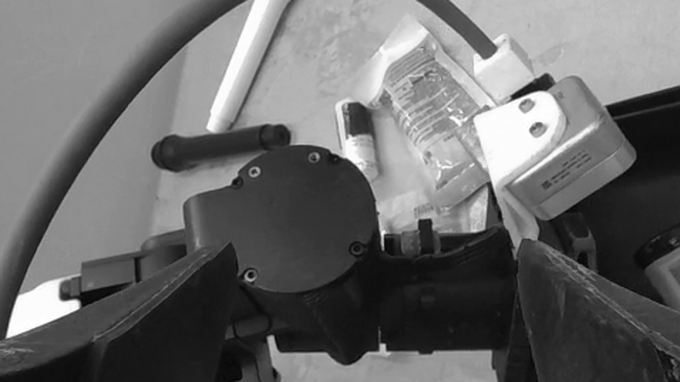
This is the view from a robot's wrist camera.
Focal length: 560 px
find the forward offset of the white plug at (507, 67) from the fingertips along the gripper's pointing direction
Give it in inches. 3.7
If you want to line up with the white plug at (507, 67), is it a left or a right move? right
